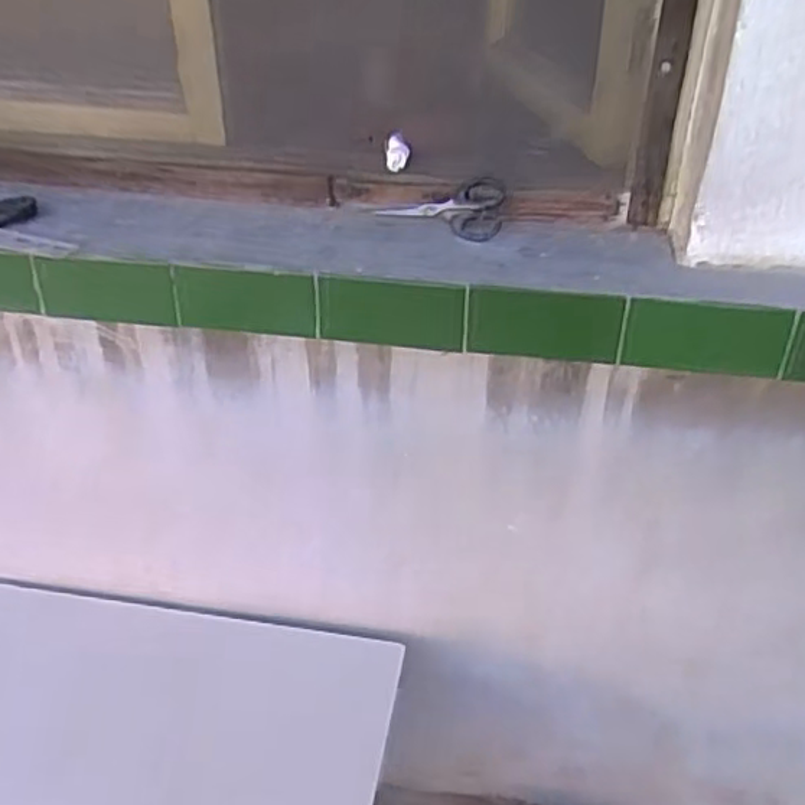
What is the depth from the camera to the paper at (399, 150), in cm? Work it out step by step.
Edge pixels: (397, 132), (397, 173)
Actual size across the view ≈ 4.3 cm
Size in pixels = 173 - 132 = 41 px
Focal length ≈ 850 px
Distance = focal length * actual size / size in pixels = 850 * 4.3 / 41 = 89.1 cm
